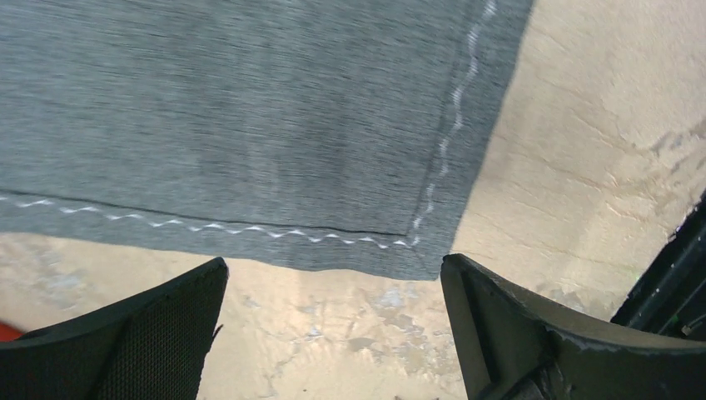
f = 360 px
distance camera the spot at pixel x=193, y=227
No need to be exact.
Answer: 0.20m
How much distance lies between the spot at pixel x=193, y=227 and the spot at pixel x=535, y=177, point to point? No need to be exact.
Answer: 0.18m
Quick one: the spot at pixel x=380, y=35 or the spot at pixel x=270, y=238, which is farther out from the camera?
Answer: the spot at pixel x=270, y=238
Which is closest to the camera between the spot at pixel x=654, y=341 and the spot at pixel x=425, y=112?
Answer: the spot at pixel x=654, y=341
